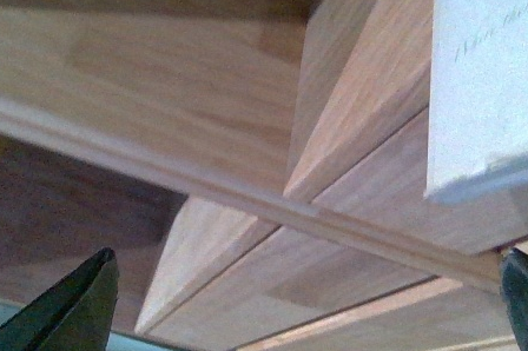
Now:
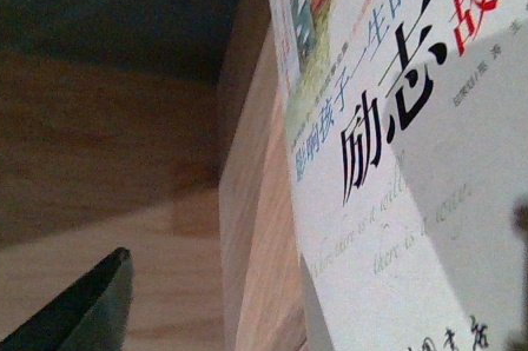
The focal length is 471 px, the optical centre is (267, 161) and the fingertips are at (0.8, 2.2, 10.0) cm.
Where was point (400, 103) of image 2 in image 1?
out of view
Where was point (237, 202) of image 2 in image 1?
[331, 28]
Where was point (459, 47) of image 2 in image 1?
out of view
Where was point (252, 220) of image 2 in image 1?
[354, 38]
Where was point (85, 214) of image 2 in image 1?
[184, 7]
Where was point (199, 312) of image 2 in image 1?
[272, 120]
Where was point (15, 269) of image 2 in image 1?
[118, 33]
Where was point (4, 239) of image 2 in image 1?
[109, 4]
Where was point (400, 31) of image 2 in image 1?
out of view
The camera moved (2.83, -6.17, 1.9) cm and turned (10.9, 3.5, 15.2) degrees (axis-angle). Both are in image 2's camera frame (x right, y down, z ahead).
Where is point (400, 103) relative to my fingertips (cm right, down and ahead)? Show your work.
In image 1: out of view, so can't triangulate
Estimated depth: about 10.8 cm
Right of the camera = (x - centre x) * depth / focal length = (400 - 267) * 10.8 / 471 = 3.0 cm
Down from the camera = (y - centre y) * depth / focal length = (103 - 161) * 10.8 / 471 = -1.3 cm
Offset = (right, down, depth) - fingertips = (3.0, -1.3, 10.8) - (0.8, 2.2, 10.0) = (2.2, -3.5, 0.8) cm
If I closed now, would that point be between the fingertips? no
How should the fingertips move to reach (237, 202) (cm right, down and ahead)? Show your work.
In image 1: (331, 28)
Lens distortion: small
Without the rotation = (331, 28) rotated by (-10.9, -3.5, -15.2) degrees = (276, 113)
Disparity in y = 113 - 202 = -89 px
Pixels from centre = 113 - 161 = -48 px
Depth = (focal length * move down - pixels from centre * move ahead) / disparity = (471 * (-6.17) - (-48) * 1.9) / (-89) = (-2906.07 - (-91.2)) / (-89) = -2814.87 / (-89) = 31.6 cm
Right of the camera = (x - centre x) * depth / focal length = (237 - 267) * 31.6 / 471 = -2.0 cm
Down from the camera = (y - centre y) * depth / focal length = (202 - 161) * 31.6 / 471 = 2.8 cm
Offset = (right, down, depth) - fingertips = (-2.0, 2.8, 31.6) - (0.8, 2.2, 10.0) = (-2.8, 0.6, 21.6) cm
If I closed now, would that point be between the fingertips? no
